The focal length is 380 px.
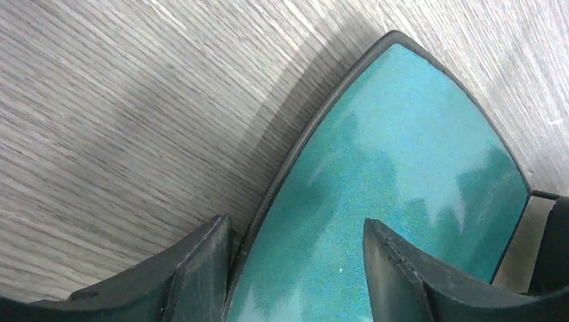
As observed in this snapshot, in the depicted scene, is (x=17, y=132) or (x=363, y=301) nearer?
(x=17, y=132)

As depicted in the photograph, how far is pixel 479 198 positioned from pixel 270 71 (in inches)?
6.58

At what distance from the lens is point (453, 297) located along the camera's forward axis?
6.4cm

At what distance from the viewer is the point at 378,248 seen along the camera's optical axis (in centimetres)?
11.7

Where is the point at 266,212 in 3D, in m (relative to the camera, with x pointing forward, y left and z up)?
(0.154, 0.007, -0.021)

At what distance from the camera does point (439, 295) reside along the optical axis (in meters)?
0.07

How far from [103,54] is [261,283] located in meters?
0.10

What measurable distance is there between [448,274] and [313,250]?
0.09 meters

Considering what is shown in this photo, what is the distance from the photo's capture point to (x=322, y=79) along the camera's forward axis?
16.5 cm

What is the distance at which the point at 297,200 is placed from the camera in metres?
0.16

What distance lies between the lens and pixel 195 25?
0.440 ft

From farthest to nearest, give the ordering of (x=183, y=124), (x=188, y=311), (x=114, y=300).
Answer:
1. (x=183, y=124)
2. (x=188, y=311)
3. (x=114, y=300)

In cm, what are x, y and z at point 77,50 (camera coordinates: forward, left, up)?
(11.8, 6.2, 3.3)

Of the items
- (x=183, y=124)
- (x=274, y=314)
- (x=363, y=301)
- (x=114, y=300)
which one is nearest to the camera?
(x=114, y=300)

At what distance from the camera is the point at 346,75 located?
0.546ft

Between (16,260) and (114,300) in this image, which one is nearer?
(114,300)

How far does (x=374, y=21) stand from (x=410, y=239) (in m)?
0.11

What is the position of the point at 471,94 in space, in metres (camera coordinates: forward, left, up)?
(0.211, -0.106, 0.038)

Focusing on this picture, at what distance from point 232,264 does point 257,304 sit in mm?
22

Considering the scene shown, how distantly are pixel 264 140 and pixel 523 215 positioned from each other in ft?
0.75

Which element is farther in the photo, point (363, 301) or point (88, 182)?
point (363, 301)

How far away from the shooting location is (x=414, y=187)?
0.639 ft

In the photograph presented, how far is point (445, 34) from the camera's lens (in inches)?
7.93
